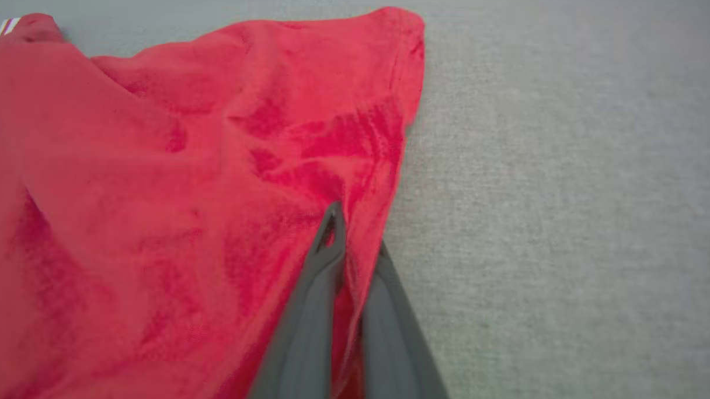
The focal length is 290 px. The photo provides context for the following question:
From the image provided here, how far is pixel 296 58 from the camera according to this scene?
0.530 ft

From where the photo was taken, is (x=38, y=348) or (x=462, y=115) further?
(x=462, y=115)

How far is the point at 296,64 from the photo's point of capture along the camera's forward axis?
0.159 metres

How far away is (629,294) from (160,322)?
16.8cm

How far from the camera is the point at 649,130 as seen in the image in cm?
13.8

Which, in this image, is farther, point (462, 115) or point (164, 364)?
point (462, 115)

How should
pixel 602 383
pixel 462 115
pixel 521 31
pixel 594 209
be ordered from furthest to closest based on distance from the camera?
pixel 521 31 → pixel 462 115 → pixel 594 209 → pixel 602 383

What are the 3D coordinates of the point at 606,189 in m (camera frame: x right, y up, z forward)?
(0.109, 0.004, 0.122)

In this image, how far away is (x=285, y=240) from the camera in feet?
0.355

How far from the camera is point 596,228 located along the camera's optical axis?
114mm

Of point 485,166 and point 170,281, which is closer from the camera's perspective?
point 170,281

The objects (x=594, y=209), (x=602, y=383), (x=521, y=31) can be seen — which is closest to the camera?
(x=602, y=383)

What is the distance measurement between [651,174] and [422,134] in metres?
0.105

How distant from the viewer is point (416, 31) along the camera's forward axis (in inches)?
6.68

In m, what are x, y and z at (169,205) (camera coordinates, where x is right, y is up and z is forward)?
(-0.078, -0.003, 0.117)

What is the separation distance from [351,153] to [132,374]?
11.4 cm

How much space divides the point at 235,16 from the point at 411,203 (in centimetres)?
20.4

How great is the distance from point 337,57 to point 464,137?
0.086 meters

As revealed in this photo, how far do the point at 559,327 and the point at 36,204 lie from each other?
0.210m

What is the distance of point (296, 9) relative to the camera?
0.210 meters

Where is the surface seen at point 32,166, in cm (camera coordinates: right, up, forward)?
(-14.5, 1.5, 11.8)

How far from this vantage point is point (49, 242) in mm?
110

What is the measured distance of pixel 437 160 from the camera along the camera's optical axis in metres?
0.132
